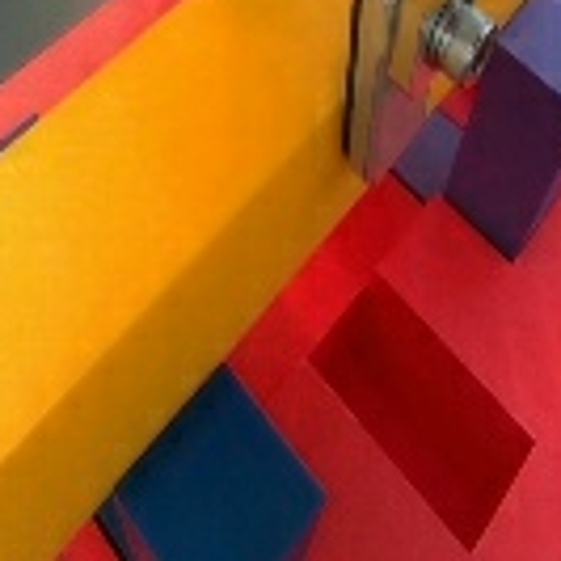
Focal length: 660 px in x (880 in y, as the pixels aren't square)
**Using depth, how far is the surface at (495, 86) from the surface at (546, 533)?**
9.6 centimetres.

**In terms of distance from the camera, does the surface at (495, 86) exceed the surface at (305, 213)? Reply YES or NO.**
YES.

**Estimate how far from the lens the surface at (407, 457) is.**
23.4 centimetres.

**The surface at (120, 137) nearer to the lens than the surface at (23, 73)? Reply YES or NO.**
YES.

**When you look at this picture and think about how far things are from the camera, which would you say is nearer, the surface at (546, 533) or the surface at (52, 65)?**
The surface at (546, 533).

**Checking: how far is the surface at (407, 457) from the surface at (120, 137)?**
15.3 centimetres.

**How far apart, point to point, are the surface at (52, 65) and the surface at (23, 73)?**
1.1 centimetres.

